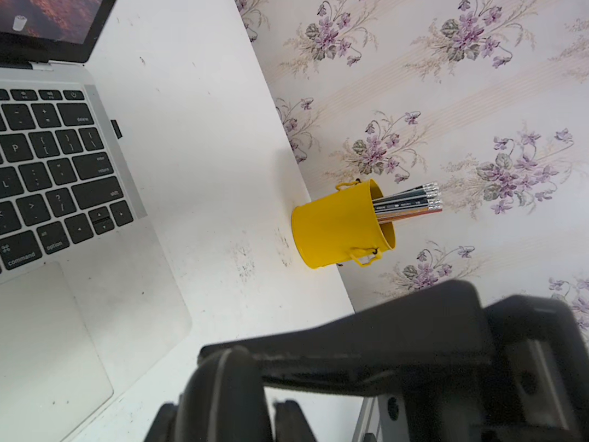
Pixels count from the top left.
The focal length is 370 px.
[request] Out of the point at (300, 206) and the point at (77, 126), which one is the farther away?
[A] the point at (300, 206)
[B] the point at (77, 126)
[reply] [A] the point at (300, 206)
[request] Out of the point at (88, 362) and the point at (546, 87), which one is the farther away?
[A] the point at (546, 87)
[B] the point at (88, 362)
[reply] [A] the point at (546, 87)
[request] Depth of the point at (577, 236) from the viewer?
[A] 26.1 in
[B] 12.3 in
[reply] [A] 26.1 in
[request] what is distance between the point at (539, 37) and the point at (546, 87)
[A] 2.7 in
[B] 4.5 in
[C] 1.7 in
[reply] [A] 2.7 in
